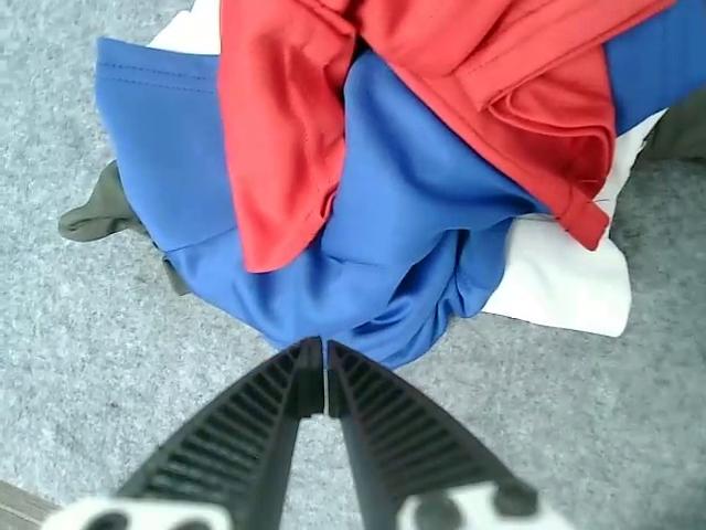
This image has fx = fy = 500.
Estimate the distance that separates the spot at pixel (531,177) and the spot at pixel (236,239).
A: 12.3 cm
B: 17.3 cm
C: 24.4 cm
A
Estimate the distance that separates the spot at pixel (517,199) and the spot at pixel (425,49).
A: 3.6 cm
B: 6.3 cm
B
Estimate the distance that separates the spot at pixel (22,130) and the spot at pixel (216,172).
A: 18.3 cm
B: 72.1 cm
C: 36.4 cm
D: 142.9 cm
A
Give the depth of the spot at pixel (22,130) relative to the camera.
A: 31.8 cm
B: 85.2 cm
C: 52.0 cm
A
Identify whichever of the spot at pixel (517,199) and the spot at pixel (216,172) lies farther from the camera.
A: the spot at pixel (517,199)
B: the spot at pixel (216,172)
B
